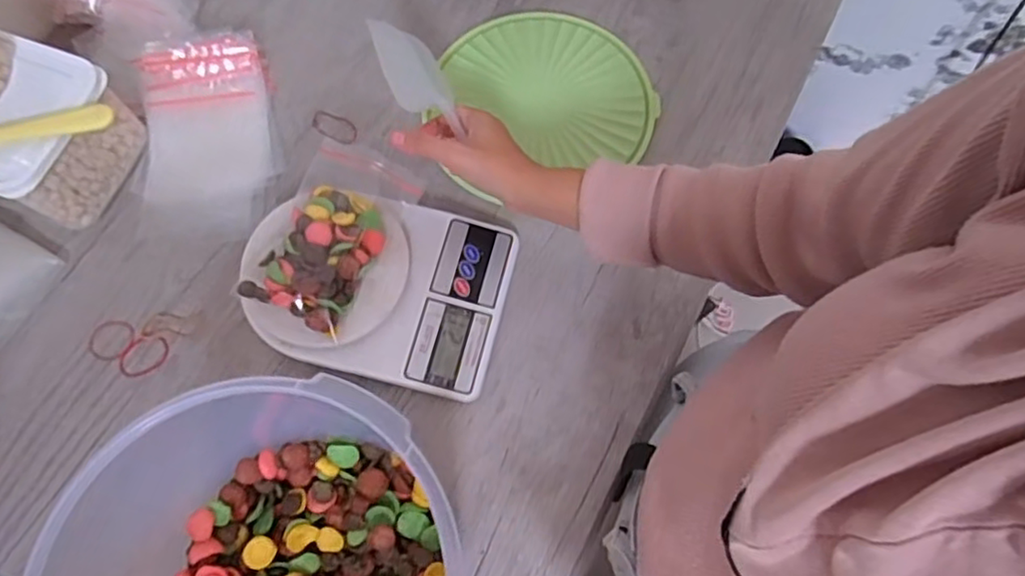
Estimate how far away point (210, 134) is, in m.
0.567
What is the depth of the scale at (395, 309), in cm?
51.8
